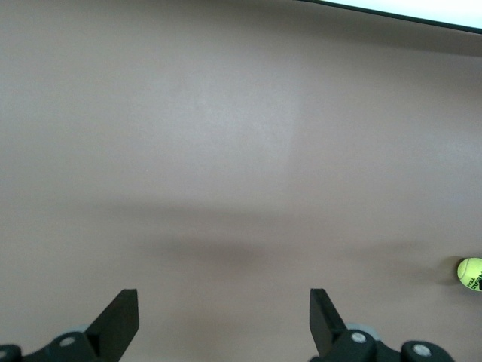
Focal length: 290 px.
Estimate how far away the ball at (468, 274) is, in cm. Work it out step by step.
Actual span: about 6.2 cm
Edges: (468, 258), (468, 288)
Apparent span = 288 - 258 = 30 px
Depth = focal length * actual span / apparent span = 290 * 6.2 / 30 = 59.9 cm
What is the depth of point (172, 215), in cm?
56.9
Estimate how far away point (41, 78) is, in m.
0.519
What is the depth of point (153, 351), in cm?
59.8
